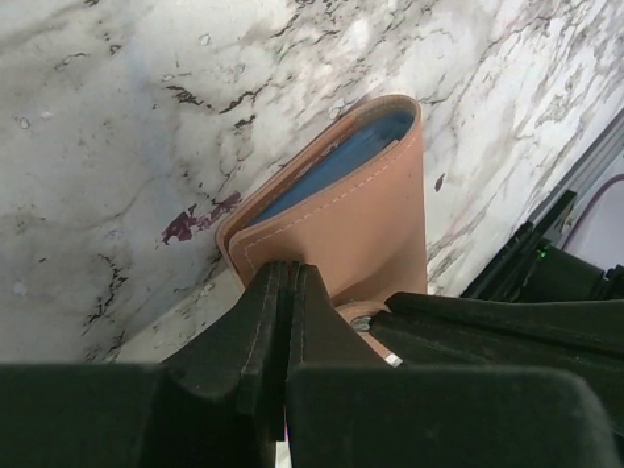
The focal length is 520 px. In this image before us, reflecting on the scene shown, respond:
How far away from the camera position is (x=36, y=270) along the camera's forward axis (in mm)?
107

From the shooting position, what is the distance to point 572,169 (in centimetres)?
49.4

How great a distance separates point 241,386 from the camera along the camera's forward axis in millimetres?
67

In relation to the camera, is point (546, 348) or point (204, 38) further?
point (546, 348)

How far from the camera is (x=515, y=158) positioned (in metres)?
0.33

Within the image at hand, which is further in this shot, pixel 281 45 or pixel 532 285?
pixel 532 285

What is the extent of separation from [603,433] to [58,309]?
0.11 metres

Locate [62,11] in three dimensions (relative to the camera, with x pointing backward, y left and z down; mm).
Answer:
(-87, 43, -38)

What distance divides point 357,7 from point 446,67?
0.07 metres

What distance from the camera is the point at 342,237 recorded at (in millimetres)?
153

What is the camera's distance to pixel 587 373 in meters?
0.13

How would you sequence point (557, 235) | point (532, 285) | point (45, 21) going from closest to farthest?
point (45, 21), point (532, 285), point (557, 235)

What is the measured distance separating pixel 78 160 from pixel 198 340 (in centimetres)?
4.4

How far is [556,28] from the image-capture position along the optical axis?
0.28 m

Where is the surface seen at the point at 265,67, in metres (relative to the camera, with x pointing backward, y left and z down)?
(-0.128, 0.012, -0.042)

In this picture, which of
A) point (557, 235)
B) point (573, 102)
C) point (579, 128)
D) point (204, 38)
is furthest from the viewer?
point (557, 235)

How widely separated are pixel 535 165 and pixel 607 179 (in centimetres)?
36.9

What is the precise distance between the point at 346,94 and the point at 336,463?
0.462 ft

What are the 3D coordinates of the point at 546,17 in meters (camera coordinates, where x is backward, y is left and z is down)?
(-0.258, -0.121, -0.111)

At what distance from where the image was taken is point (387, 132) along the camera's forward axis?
162 mm

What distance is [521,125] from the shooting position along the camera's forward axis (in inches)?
12.05

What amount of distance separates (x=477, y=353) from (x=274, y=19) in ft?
0.34

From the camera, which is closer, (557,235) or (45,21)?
(45,21)
